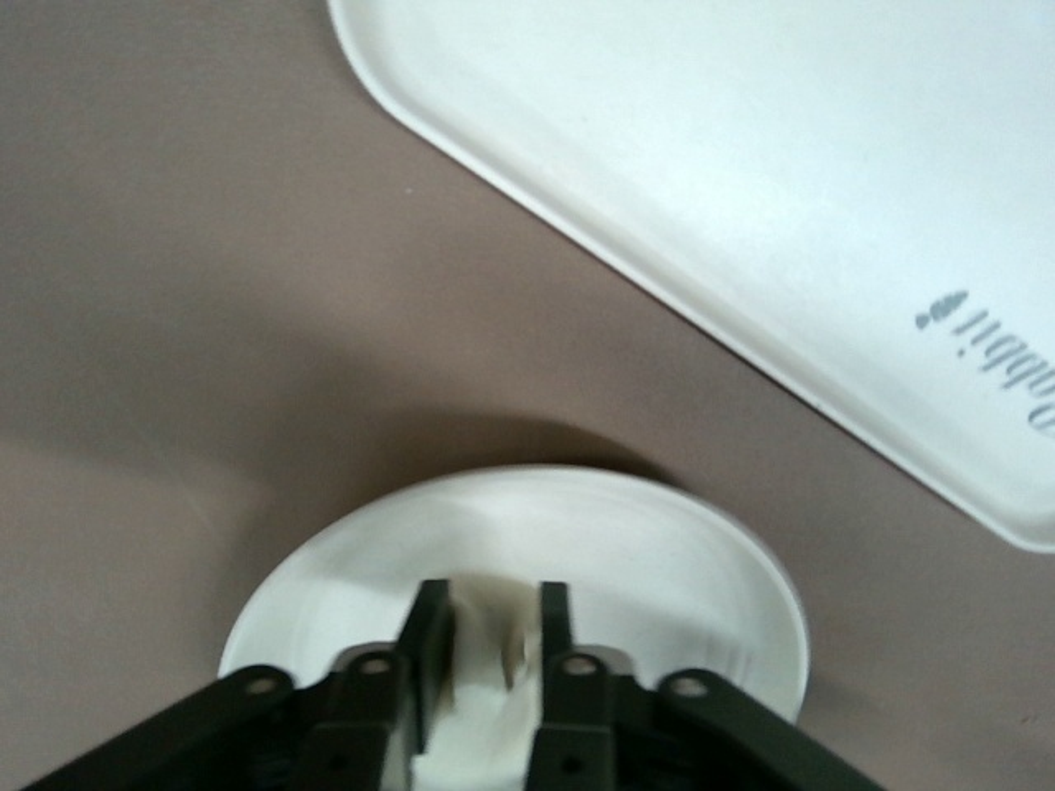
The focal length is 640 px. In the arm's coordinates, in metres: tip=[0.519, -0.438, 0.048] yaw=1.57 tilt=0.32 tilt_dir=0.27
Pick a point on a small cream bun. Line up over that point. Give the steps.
Small cream bun: at (492, 656)
Where the gripper would land: (492, 644)
Error right in the image ~ 0.000 m
Error up in the image ~ 0.003 m
Image right, in the arm's axes = (cos(yaw), sin(yaw)) = (cos(1.57), sin(1.57)) = (0.001, 1.000)
Image up, in the arm's axes = (-sin(yaw), cos(yaw)) = (-1.000, 0.001)
Move = error right * image right + error up * image up = 0.000 * (0.001, 1.000) + 0.003 * (-1.000, 0.001) = (-0.003, 0.000) m
New position = tip + move = (0.519, -0.438) + (-0.003, 0.000) = (0.516, -0.438) m
Length of the move = sqrt((-0.003)**2 + 0.000**2) = 0.003 m
Lined up before the move (within 0.02 m)? 0.003 < 0.02, so yes
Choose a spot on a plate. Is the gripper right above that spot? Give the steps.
Plate: at (660, 544)
Where the gripper would land: (492, 644)
Error right in the image ~ 0.050 m
Error up in the image ~ 0.010 m
Image right, in the arm's axes = (cos(yaw), sin(yaw)) = (cos(1.57), sin(1.57)) = (0.001, 1.000)
Image up, in the arm's axes = (-sin(yaw), cos(yaw)) = (-1.000, 0.001)
Move = error right * image right + error up * image up = 0.050 * (0.001, 1.000) + 0.010 * (-1.000, 0.001) = (-0.010, 0.050) m
New position = tip + move = (0.519, -0.438) + (-0.010, 0.050) = (0.509, -0.388) m
Length of the move = sqrt((-0.010)**2 + 0.050**2) = 0.051 m
Lined up (within 0.02 m)? 0.051 >= 0.02, so no
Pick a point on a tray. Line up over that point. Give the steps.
Tray: at (742, 182)
Where the gripper would land: (492, 644)
Error right in the image ~ 0.071 m
Error up in the image ~ 0.109 m
Image right, in the arm's axes = (cos(yaw), sin(yaw)) = (cos(1.57), sin(1.57)) = (0.001, 1.000)
Image up, in the arm's axes = (-sin(yaw), cos(yaw)) = (-1.000, 0.001)
Move = error right * image right + error up * image up = 0.071 * (0.001, 1.000) + 0.109 * (-1.000, 0.001) = (-0.109, 0.071) m
New position = tip + move = (0.519, -0.438) + (-0.109, 0.071) = (0.410, -0.367) m
Length of the move = sqrt((-0.109)**2 + 0.071**2) = 0.130 m
Lined up before the move (within 0.02 m)? 0.130 >= 0.02, so no
